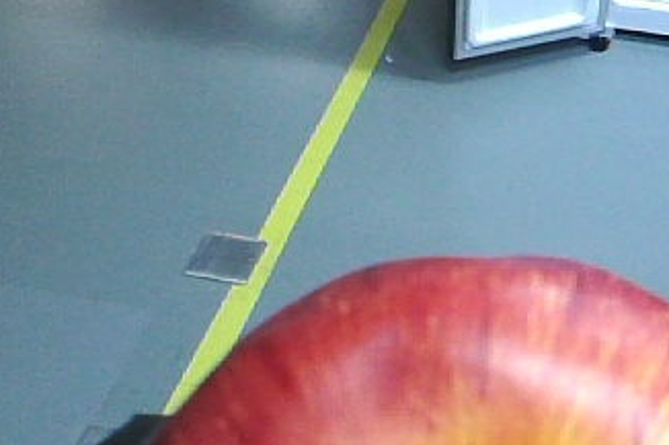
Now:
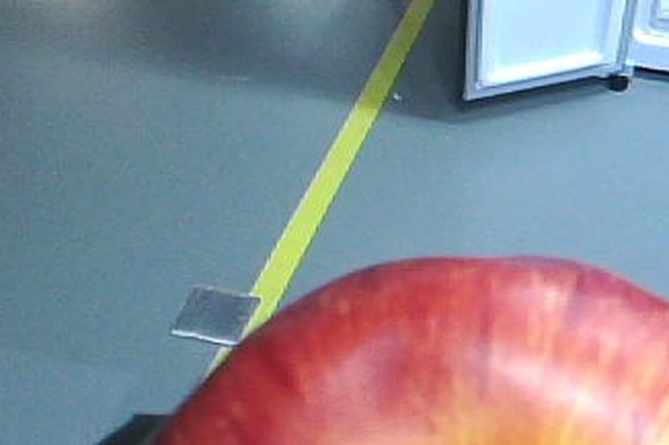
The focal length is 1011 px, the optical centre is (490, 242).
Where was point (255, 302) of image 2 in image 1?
[262, 245]
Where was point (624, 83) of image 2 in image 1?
[605, 43]
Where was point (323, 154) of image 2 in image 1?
[319, 112]
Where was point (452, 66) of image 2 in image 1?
[441, 30]
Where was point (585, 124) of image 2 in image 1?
[568, 82]
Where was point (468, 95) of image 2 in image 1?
[458, 55]
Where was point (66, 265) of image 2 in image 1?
[80, 215]
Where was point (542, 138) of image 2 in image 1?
[528, 95]
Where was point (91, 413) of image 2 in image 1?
[111, 345]
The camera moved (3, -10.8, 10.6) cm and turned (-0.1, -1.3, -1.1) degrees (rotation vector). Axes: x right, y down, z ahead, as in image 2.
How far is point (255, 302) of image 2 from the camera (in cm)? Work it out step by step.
In image 1: (262, 245)
Lens distortion: small
Corrected for the turn = (262, 245) rotated by (0.1, 1.3, 1.1) degrees = (286, 239)
Parallax in y = 239 - 302 = -63 px
Pixels from centre = 239 - 242 = -3 px
Depth = (focal length * move down - pixels from centre * move ahead) / parallax = (1011 * (-10.8) - (-3) * 10.6) / (-63) = (-10918.8 - (-31.8)) / (-63) = -10887 / (-63) = 172.8 cm
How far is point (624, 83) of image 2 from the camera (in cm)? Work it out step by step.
In image 1: (605, 43)
Lens distortion: small
Corrected for the turn = (605, 43) rotated by (0.1, 1.3, 1.1) degrees = (632, 43)
Parallax in y = 43 - 83 = -40 px
Pixels from centre = 43 - 242 = -199 px
Depth = (focal length * move down - pixels from centre * move ahead) / parallax = (1011 * (-10.8) - (-199) * 10.6) / (-40) = (-10918.8 - (-2109.4)) / (-40) = -8809.4 / (-40) = 220.2 cm
